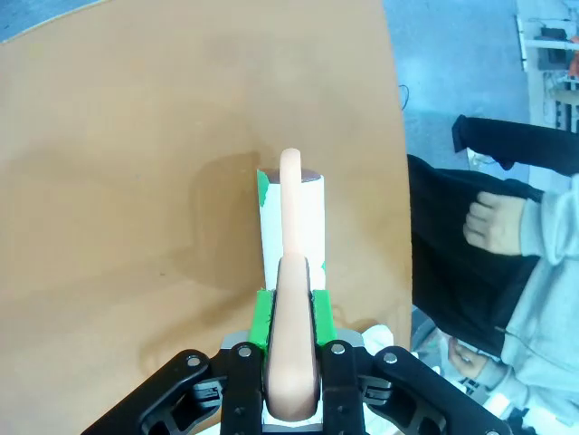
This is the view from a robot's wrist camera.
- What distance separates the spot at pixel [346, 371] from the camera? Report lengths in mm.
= 91
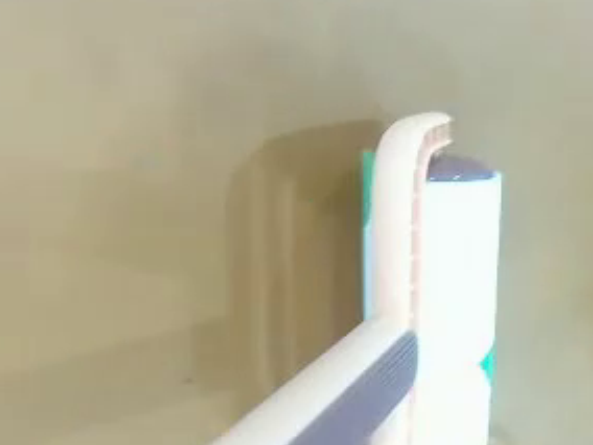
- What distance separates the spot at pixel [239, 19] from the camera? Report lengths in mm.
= 230
